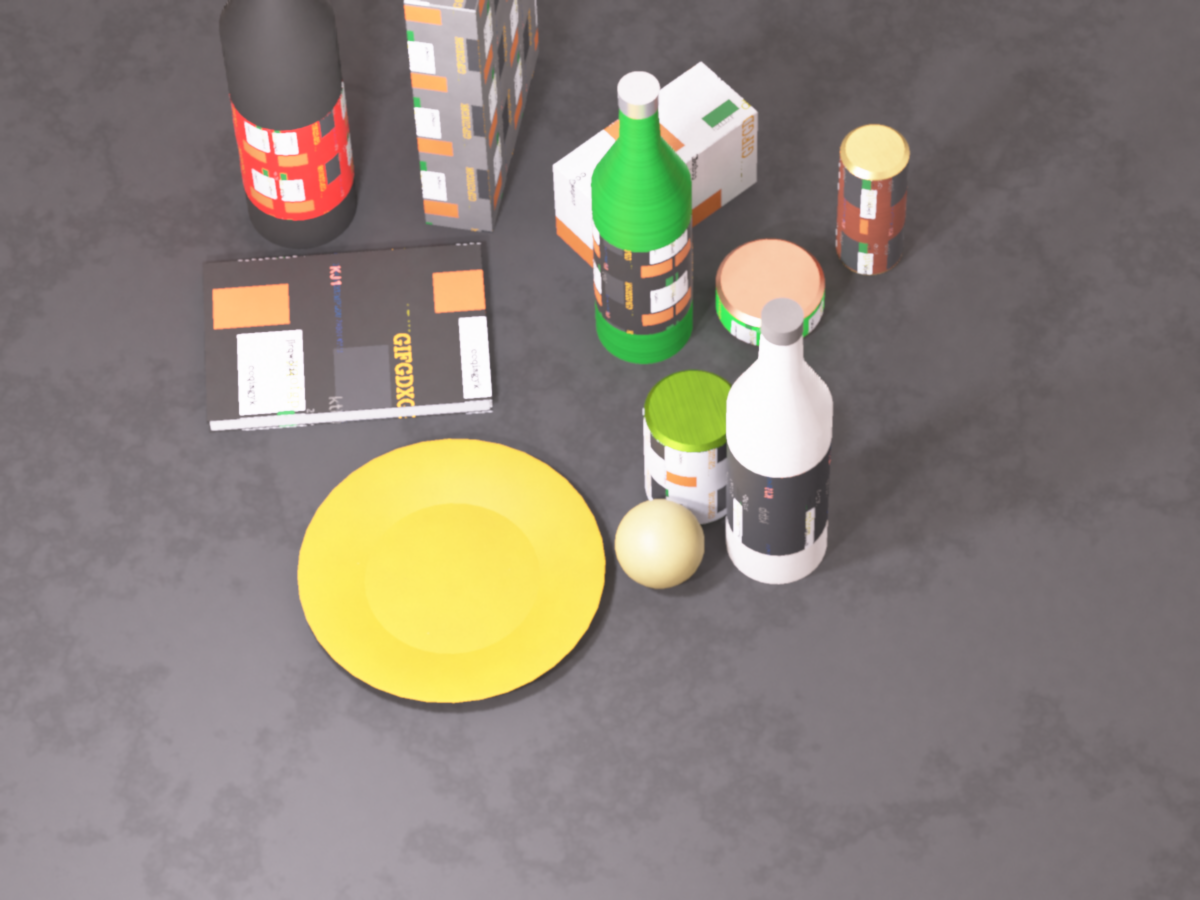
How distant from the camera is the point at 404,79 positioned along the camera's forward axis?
3.36 metres

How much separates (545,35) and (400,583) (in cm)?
53.8

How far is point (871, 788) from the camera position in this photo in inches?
117.92

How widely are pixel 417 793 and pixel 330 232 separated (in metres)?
0.51

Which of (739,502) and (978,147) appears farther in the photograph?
(978,147)

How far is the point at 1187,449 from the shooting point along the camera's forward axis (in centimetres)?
314.8

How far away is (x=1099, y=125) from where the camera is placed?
3318 millimetres

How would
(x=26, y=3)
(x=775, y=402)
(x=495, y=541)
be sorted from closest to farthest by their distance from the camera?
(x=775, y=402) < (x=495, y=541) < (x=26, y=3)

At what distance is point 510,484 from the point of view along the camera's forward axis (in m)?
3.13

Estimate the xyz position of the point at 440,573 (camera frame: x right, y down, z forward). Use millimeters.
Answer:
(-120, 93, 3098)

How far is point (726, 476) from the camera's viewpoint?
3.08 m

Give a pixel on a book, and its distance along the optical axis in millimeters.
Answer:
[345, 338], 3202 millimeters

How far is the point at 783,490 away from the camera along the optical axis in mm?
2980

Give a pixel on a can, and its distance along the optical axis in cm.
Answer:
(872, 199), 315.4 cm

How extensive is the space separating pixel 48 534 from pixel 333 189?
1.164 ft

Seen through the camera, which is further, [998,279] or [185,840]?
[998,279]

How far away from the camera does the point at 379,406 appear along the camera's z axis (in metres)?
3.17

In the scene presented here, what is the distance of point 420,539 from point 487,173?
30.2 centimetres

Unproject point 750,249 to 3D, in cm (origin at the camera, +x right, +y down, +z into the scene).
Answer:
(11.8, -15.7, 321.6)
